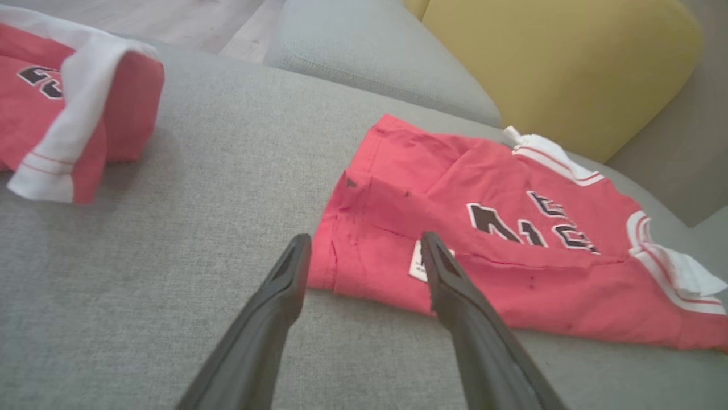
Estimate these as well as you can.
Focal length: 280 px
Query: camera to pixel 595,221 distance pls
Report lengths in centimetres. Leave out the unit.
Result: 31.0
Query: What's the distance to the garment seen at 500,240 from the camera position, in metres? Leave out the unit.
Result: 0.209
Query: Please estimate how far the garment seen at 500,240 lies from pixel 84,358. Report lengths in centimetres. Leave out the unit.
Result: 24.5
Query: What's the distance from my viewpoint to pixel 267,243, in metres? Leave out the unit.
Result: 0.168
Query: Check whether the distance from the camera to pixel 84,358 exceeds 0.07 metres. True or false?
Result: True
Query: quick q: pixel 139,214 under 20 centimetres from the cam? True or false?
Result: True
